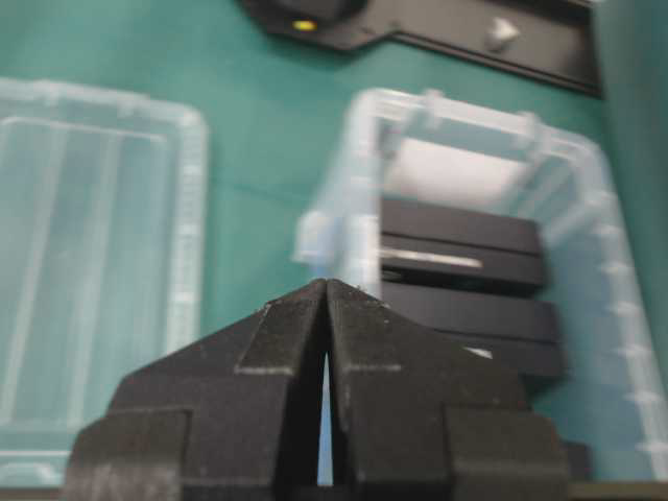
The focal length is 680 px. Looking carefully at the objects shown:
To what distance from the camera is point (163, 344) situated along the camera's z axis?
19.19 inches

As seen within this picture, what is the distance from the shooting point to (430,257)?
45.4cm

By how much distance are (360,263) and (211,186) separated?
23.2 cm

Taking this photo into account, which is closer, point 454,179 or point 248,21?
point 454,179

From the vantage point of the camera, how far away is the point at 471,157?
493 mm

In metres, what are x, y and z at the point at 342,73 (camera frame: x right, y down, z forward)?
(0.013, -0.189, 0.686)

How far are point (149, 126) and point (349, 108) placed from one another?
195 millimetres

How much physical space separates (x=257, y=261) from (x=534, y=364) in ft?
0.76

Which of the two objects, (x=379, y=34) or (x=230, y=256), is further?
(x=379, y=34)

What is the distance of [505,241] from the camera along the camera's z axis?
1.579 ft

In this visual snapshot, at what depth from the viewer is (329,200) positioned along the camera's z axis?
507 mm

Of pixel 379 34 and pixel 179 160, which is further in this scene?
pixel 379 34

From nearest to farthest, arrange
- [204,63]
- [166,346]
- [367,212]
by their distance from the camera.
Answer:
[367,212], [166,346], [204,63]

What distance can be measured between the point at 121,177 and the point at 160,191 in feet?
0.11

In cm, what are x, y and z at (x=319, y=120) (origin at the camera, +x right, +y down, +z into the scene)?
(-1.0, -13.3, 64.4)

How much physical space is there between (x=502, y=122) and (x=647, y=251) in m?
0.28

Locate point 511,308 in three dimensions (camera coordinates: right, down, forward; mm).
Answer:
(121, 32, 451)

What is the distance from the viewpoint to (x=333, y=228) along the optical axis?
0.48 meters

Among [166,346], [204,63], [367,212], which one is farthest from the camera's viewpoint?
[204,63]

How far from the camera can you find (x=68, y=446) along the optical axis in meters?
0.43

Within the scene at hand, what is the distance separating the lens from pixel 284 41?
685mm

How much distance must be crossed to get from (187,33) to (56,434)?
0.40m

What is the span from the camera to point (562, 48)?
0.81 metres
